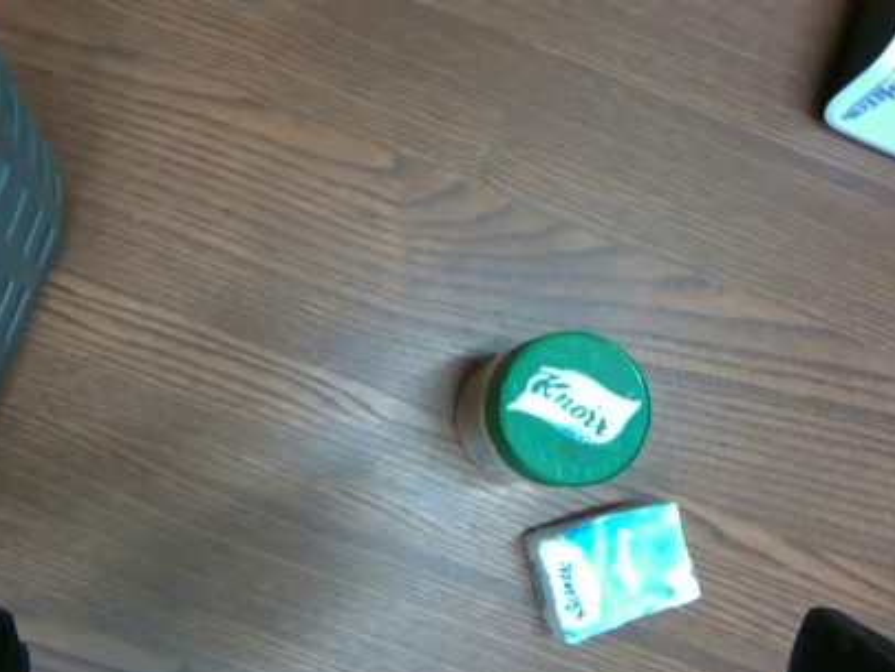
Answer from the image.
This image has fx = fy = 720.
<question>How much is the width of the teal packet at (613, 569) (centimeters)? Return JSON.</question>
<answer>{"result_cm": 5.4}</answer>
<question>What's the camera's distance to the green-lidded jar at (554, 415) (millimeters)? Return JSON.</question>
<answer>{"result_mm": 294}</answer>
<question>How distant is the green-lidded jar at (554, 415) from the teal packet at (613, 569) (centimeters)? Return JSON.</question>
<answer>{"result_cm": 10.4}</answer>
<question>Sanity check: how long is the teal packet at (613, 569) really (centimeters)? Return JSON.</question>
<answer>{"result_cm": 7.7}</answer>
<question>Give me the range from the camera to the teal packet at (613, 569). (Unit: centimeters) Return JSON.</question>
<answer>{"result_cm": 35.0}</answer>
